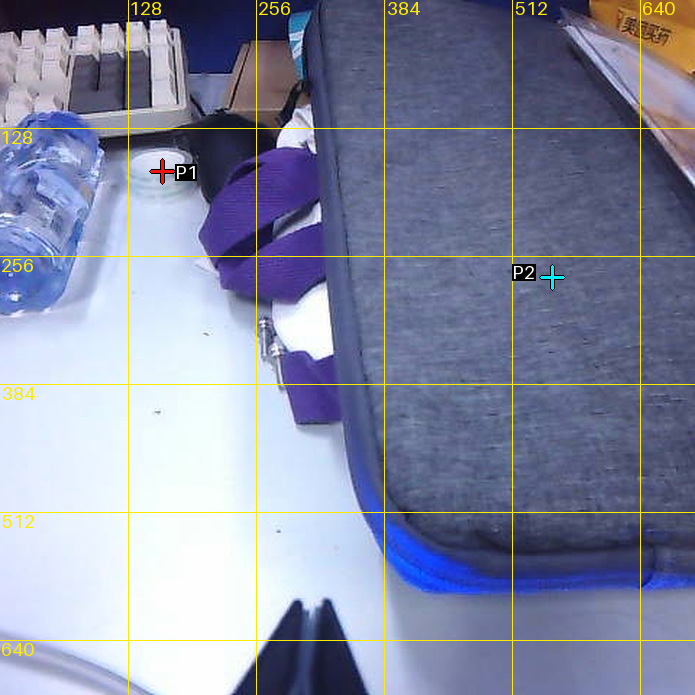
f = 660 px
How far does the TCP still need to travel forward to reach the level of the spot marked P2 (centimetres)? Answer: about 16.9 centimeters
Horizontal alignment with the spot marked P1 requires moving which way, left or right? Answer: left
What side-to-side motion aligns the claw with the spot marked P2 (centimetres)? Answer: right 7.5 centimeters
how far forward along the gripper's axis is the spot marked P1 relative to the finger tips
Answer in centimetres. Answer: about 37.3 centimeters
